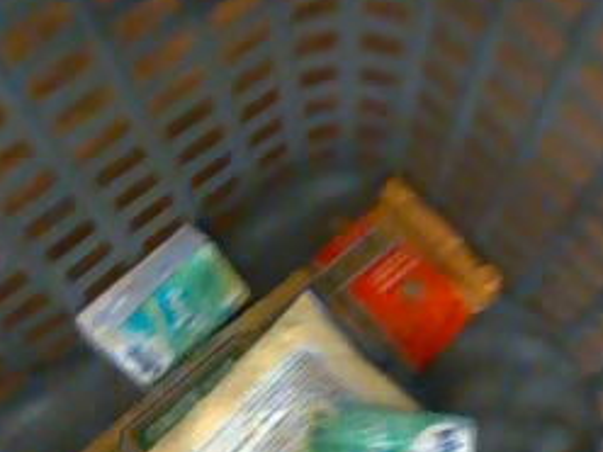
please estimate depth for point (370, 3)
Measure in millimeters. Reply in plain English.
Point (370, 3) lies at roughly 339 millimeters from the camera.
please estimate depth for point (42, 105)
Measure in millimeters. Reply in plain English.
Point (42, 105) lies at roughly 294 millimeters from the camera.
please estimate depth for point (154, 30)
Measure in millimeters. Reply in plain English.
Point (154, 30) lies at roughly 304 millimeters from the camera.
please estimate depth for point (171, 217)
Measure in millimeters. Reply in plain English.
Point (171, 217) lies at roughly 399 millimeters from the camera.
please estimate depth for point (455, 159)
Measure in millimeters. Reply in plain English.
Point (455, 159) lies at roughly 385 millimeters from the camera.
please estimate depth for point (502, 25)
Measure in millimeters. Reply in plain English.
Point (502, 25) lies at roughly 292 millimeters from the camera.
